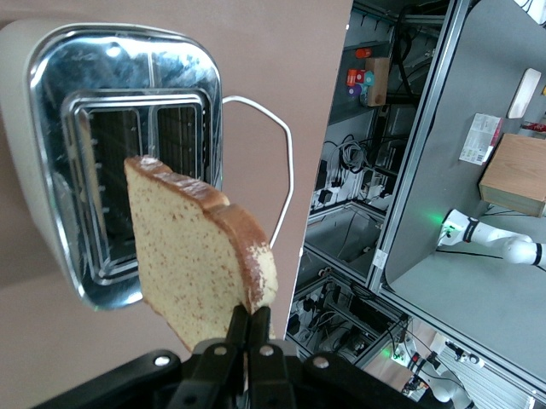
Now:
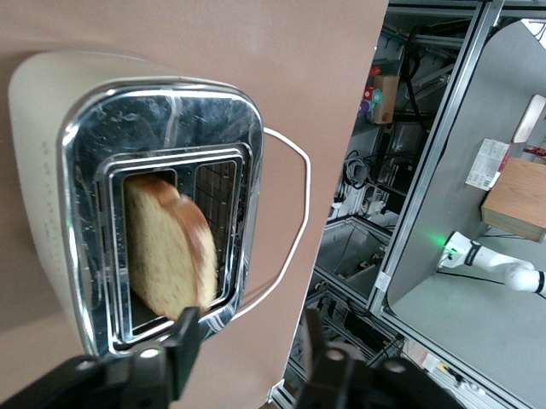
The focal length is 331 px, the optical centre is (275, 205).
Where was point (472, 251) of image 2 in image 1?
[469, 228]
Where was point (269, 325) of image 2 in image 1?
hidden
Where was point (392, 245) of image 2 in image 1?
[387, 223]
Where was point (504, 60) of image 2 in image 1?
[490, 32]
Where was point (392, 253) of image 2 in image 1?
[387, 231]
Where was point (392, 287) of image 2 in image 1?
[390, 264]
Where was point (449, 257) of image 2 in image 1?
[447, 235]
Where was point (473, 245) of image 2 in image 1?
[470, 222]
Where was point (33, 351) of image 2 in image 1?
[33, 307]
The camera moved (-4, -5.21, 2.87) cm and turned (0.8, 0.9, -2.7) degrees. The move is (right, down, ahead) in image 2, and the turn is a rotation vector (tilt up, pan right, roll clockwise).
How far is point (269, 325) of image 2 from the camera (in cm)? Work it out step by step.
Same point in image 1: hidden, so can't triangulate
Estimated depth ≈ 78.5 cm
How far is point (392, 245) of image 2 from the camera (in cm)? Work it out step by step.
Same point in image 1: (387, 223)
Lens distortion: small
Corrected for the turn = (387, 223) rotated by (-0.8, -0.9, 2.7) degrees = (380, 233)
Shift in x = 380 − 392 = -12 px
Pixels from centre = 380 − 275 = 105 px
Depth = (focal length × move right − pixels from centre × move ahead) / shift = (331 × (-4) − 105 × 2.87) / (-12) = (-1324 − 301.35) / (-12) = -1625.35 / (-12) = 135.4 cm
